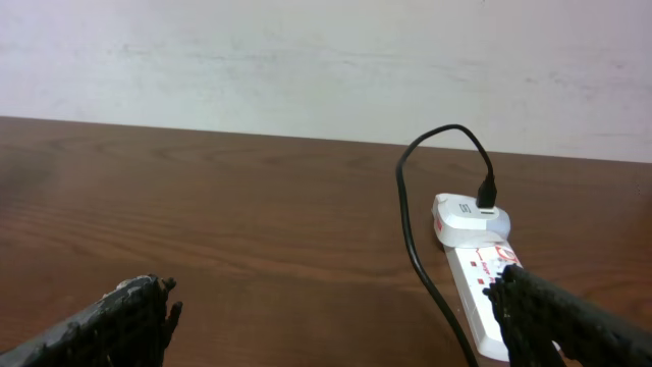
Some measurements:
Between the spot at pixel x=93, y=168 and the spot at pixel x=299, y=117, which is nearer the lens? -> The closer one is the spot at pixel x=93, y=168.
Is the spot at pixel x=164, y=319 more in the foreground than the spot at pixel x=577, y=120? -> Yes.
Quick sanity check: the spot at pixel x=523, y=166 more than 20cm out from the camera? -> Yes.
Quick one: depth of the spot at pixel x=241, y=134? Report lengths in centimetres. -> 63.4cm or so.
